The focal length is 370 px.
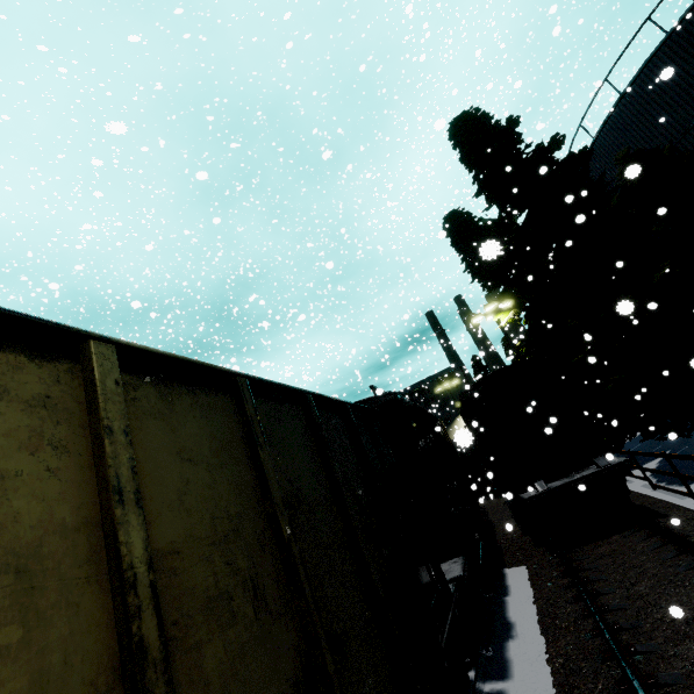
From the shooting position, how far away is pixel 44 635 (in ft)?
3.88

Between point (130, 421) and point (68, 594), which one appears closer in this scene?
point (68, 594)

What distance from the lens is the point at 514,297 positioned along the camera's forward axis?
19.8m

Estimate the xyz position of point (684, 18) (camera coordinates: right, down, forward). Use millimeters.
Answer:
(11502, -11224, 13025)

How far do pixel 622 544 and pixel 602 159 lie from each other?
54.5ft

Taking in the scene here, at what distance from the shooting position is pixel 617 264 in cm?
928

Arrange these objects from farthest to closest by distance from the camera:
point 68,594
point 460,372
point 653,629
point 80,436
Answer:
point 460,372 → point 653,629 → point 80,436 → point 68,594

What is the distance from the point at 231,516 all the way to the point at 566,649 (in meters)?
6.53

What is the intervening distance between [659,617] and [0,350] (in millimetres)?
8289

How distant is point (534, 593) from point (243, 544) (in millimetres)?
8832

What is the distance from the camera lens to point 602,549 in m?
8.86

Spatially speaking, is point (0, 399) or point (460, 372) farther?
point (460, 372)

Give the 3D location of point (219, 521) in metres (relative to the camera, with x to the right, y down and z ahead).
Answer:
(-0.73, 0.99, 2.08)

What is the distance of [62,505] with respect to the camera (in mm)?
1414

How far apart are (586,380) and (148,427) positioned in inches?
816

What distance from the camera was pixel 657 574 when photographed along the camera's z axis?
6.74m

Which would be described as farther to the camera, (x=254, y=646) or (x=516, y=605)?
(x=516, y=605)

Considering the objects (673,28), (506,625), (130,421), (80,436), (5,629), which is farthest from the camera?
(673,28)

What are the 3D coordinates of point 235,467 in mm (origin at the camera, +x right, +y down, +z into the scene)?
(-739, 800, 2433)

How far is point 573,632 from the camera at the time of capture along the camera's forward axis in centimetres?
604

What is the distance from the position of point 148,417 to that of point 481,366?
7576 centimetres

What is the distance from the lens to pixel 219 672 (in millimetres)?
1649

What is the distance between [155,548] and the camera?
1.67m
